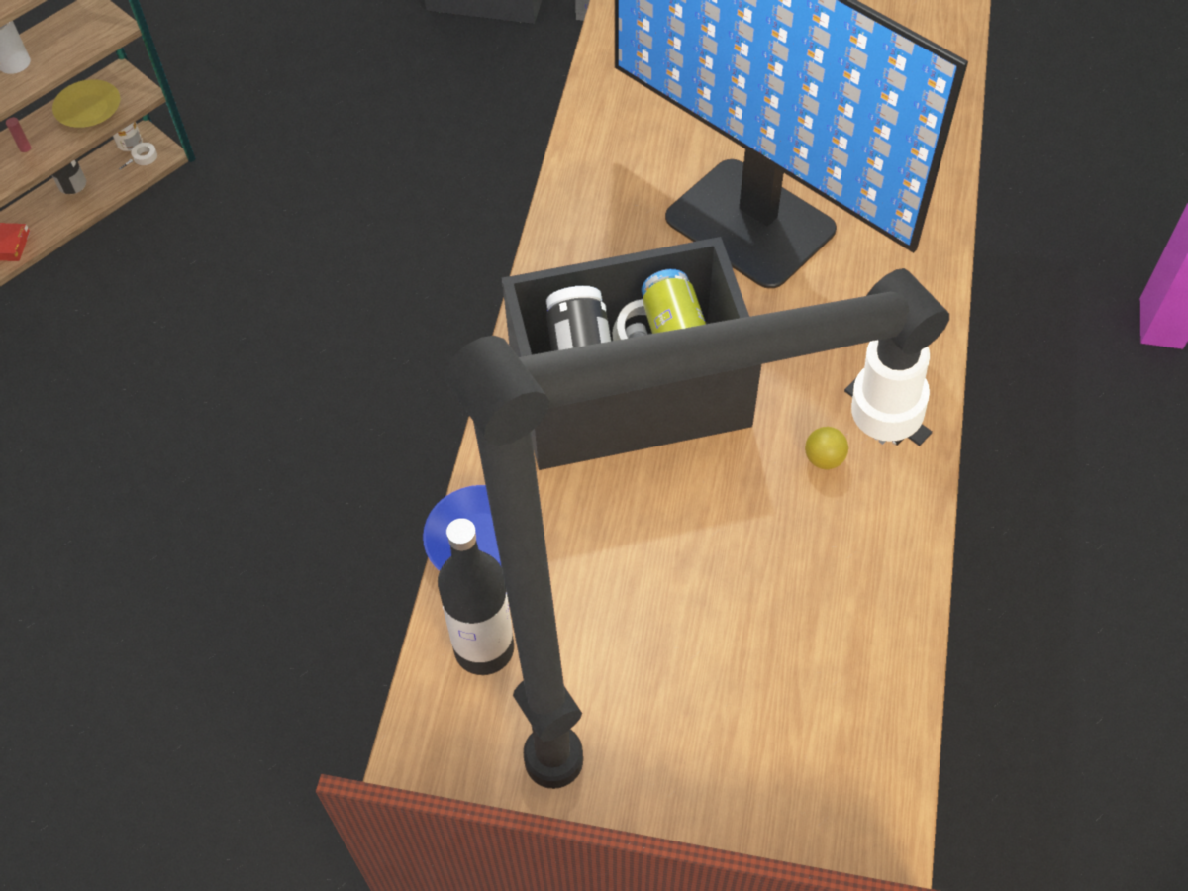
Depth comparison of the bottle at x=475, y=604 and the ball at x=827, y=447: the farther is the ball.
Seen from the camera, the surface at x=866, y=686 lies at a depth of one hundred seventy-two centimetres.
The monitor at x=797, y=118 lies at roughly one hundred eighty-eight centimetres from the camera.
